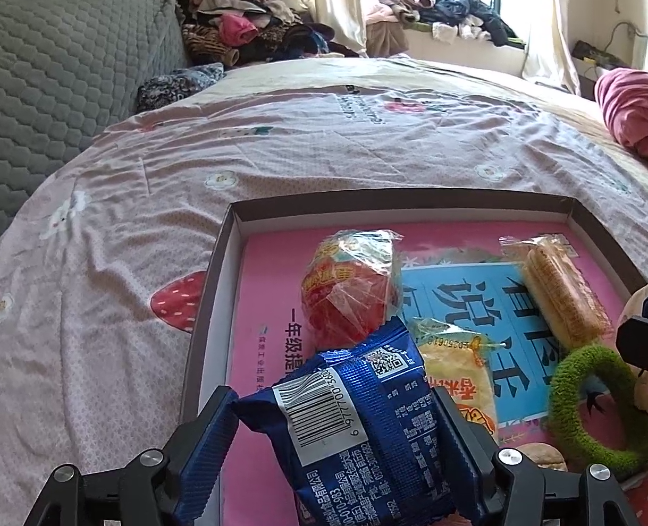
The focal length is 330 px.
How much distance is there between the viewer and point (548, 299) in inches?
6.69

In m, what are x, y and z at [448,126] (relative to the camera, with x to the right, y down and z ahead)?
(0.175, -0.201, 0.422)

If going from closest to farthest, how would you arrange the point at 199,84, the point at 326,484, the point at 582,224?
the point at 326,484
the point at 582,224
the point at 199,84

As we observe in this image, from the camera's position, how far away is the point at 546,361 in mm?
157

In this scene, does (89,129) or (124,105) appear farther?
(124,105)

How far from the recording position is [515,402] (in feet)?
0.461

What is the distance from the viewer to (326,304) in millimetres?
147

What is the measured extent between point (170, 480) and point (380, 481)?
0.060 m

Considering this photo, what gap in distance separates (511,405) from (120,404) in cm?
21.8

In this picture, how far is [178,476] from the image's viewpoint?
0.202 feet

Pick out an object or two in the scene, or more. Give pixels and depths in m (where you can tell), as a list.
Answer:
- bed sheet (286, 154): 0.347 m
- red wrapped egg candy (350, 287): 0.145 m
- shallow box tray (228, 239): 0.217 m
- yellow snack packet (456, 377): 0.129 m
- grey quilted headboard (20, 101)
- long cracker packet (560, 295): 0.161 m

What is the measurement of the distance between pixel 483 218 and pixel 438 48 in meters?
2.568

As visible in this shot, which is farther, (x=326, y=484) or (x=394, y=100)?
(x=394, y=100)

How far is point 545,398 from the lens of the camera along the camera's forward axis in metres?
0.139

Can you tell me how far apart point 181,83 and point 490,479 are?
1.086m

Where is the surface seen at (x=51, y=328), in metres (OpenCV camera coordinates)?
(-0.219, 0.043, 0.192)

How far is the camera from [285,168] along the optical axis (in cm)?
32.1

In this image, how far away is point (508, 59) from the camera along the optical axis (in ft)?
6.725
